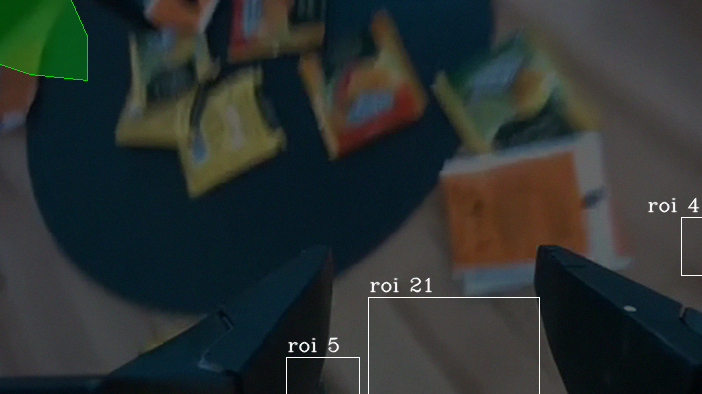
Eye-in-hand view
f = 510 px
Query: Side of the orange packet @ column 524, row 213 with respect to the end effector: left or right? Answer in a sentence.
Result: To line up with the orange packet @ column 524, row 213, the gripper must shift right.
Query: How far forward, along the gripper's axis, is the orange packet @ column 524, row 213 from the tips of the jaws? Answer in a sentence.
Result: Only counting the approach direction, the orange packet @ column 524, row 213 is forward of the fingertip plane by 145 mm.
